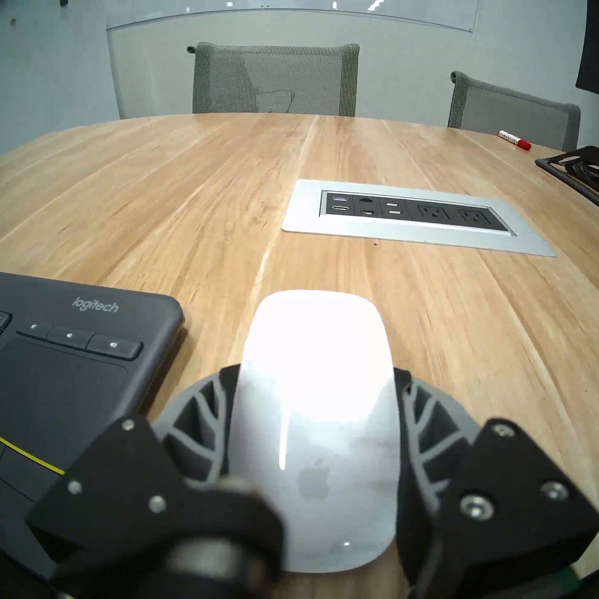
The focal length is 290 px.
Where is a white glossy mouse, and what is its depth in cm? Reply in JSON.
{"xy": [318, 397], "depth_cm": 9.8}
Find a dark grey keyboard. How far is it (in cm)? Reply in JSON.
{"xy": [37, 376], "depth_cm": 10.5}
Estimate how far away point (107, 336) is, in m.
0.123
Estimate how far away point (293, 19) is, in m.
1.776
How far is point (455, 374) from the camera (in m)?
0.142
